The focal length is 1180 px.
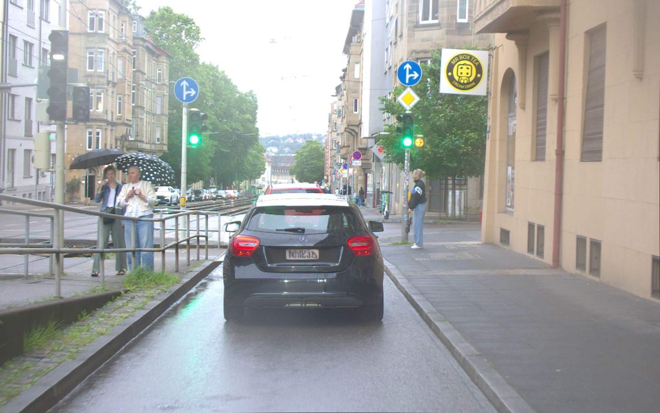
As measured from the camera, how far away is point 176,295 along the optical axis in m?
14.9

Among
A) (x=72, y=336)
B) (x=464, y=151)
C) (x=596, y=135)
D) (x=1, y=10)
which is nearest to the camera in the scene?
(x=72, y=336)

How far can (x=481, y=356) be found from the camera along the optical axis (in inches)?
402

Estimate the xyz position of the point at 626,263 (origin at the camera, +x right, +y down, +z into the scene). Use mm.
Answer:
(4003, 805, 15761)

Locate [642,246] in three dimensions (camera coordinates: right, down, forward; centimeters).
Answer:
(400, 56, 1493)

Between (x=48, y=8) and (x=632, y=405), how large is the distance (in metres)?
75.1

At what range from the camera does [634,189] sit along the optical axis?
15.4m

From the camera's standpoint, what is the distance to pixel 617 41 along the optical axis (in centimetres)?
1663

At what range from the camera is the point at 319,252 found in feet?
40.5

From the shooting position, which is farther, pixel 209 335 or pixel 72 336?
pixel 209 335

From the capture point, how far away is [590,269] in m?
18.2

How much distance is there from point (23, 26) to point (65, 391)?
222ft

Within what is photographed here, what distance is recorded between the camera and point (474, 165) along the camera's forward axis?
45.7 m

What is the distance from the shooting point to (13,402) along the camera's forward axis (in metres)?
7.45

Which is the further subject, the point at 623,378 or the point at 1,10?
the point at 1,10

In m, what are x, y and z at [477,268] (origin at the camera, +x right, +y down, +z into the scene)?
(2.51, 1.11, 19.79)

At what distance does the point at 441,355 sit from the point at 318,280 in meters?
2.12

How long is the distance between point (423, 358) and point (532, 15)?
10842 millimetres

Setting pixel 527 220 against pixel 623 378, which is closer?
pixel 623 378

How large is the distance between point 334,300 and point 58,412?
485 centimetres

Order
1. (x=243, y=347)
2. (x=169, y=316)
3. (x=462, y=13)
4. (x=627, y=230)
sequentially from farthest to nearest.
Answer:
(x=462, y=13) → (x=627, y=230) → (x=169, y=316) → (x=243, y=347)

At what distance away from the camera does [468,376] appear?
9.53 meters

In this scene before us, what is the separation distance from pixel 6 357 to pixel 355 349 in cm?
406
